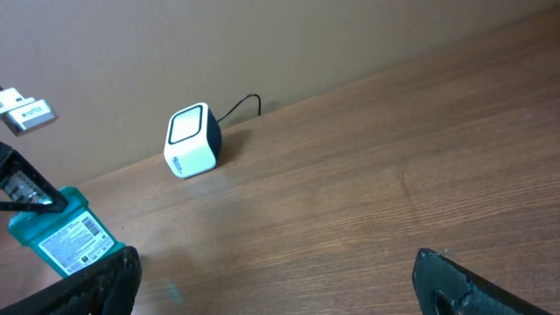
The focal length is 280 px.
Distance from the claw tips to the blue mouthwash bottle near column 55, row 226 is estimated at 331 mm.
